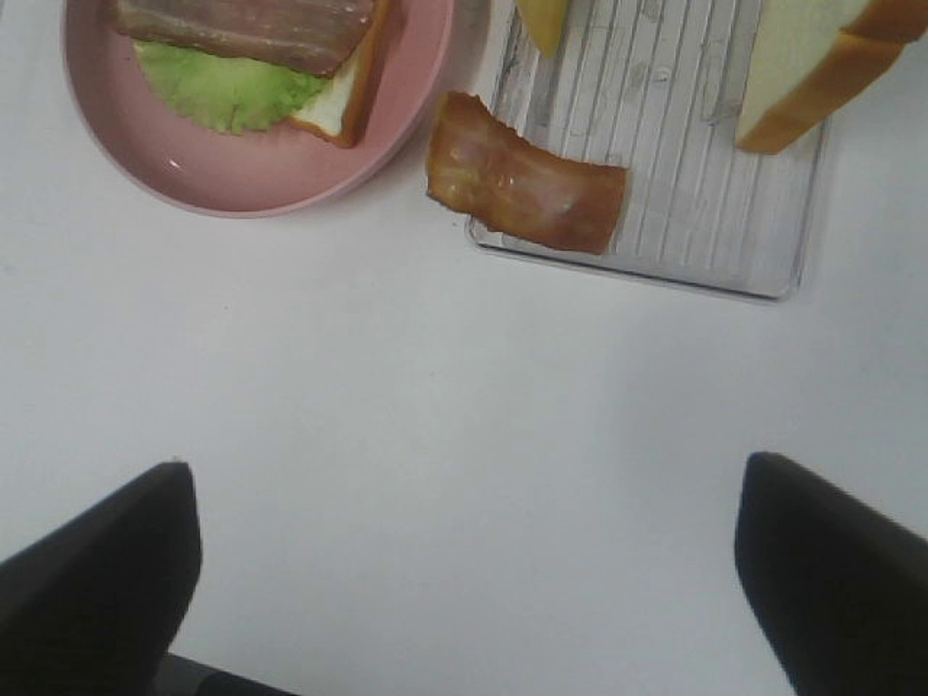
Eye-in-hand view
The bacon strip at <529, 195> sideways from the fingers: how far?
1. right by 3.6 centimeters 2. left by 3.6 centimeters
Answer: 1
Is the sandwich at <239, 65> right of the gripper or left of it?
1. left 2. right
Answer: 1
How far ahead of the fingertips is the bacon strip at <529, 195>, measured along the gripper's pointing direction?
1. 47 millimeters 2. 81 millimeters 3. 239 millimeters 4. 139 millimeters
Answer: 3
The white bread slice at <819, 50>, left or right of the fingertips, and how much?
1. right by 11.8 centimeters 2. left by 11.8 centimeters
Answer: 1
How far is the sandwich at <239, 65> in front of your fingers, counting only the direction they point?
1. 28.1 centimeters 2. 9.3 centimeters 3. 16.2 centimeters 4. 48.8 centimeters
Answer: 1
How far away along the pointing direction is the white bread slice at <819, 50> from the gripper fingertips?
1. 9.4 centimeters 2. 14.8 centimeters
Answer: 2
